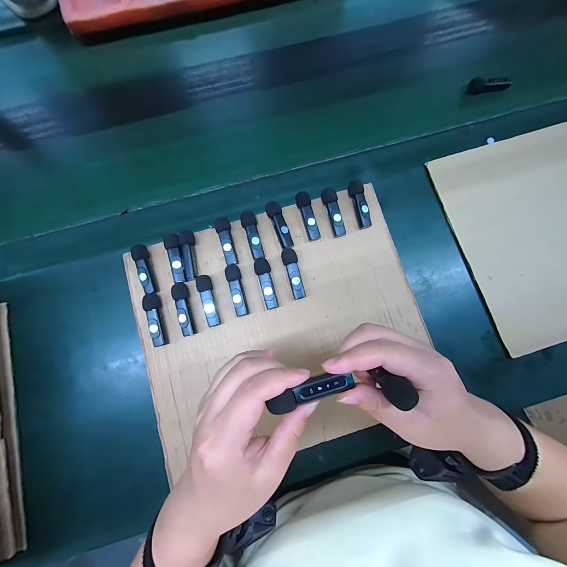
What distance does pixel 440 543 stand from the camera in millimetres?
183

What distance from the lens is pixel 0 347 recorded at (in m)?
0.319

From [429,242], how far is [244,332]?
291mm

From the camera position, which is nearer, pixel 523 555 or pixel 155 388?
pixel 523 555

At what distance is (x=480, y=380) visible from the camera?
32.8cm

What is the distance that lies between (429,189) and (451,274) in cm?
12.9

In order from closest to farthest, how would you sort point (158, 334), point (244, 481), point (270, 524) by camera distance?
point (244, 481)
point (270, 524)
point (158, 334)

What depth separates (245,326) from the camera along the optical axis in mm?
310

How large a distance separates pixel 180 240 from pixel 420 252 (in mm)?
331

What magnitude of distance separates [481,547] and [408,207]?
0.358 metres

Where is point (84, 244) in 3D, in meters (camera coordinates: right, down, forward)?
(-0.287, -0.056, 0.353)

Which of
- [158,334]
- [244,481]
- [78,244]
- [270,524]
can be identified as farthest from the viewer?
[78,244]

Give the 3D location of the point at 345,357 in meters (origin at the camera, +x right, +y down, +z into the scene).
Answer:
(0.044, 0.053, 0.175)

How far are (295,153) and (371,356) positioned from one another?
1.131 ft

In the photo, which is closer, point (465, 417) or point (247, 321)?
point (465, 417)

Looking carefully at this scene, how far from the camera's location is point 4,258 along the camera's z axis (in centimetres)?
34.9

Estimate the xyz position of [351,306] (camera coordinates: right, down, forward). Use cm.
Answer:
(8.7, 3.0, 31.6)

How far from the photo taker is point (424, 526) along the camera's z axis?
195 mm

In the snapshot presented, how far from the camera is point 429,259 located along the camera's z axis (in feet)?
1.147

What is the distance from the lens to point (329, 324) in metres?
0.309

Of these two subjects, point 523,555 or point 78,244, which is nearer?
point 523,555

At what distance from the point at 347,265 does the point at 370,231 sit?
0.181 feet

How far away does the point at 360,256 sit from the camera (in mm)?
325
